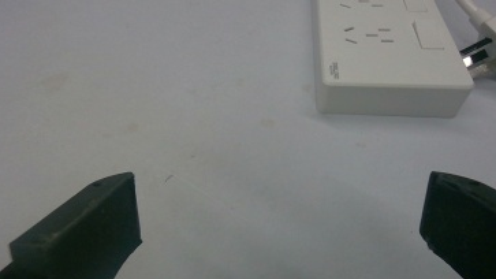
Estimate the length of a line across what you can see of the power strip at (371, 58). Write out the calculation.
True span ≈ 8.7 cm
Edges: (316, 58), (461, 58)
Apparent span = 461 - 316 = 145 px
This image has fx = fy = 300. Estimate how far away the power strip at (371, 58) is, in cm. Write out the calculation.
Depth = focal length * true span / apparent span = 300 * 8.7 / 145 = 18.0 cm
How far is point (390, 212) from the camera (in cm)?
15.3
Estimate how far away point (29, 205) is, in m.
0.167
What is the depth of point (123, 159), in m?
0.182
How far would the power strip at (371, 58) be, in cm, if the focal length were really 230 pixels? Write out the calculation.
Depth = focal length * true span / apparent span = 230 * 8.7 / 145 = 13.8 cm
